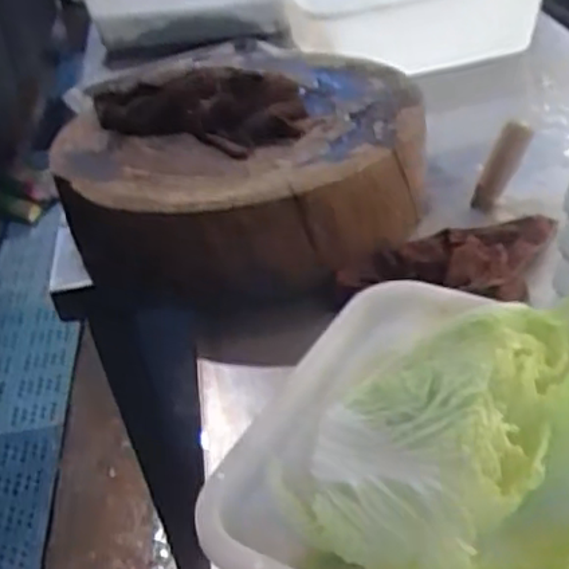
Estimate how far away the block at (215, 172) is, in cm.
82.2
